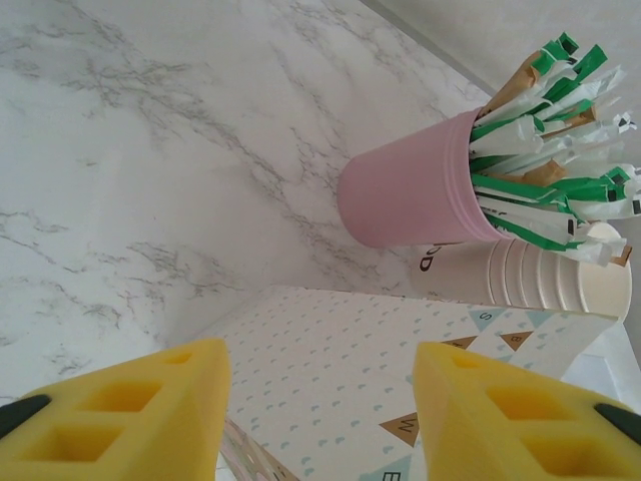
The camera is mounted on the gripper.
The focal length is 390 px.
Input: how far is the pink cup at (x=406, y=192) off the gripper centerline, left or right?
Output: Right: 2.7 inches.
Input: Compute the distance along the gripper's forward axis from the finger tips to the pink cup at (x=406, y=192).
Output: 9.5 inches.
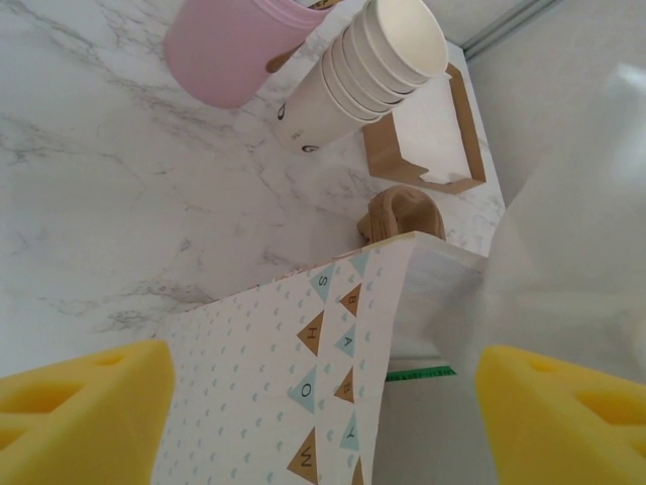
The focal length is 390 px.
Input: how far is the pink cup off the gripper centerline, left or right?
Output: Left: 3.6 inches.
Input: Compute the distance along the gripper's forward axis from the finger tips to the pink cup.
Output: 12.4 inches.
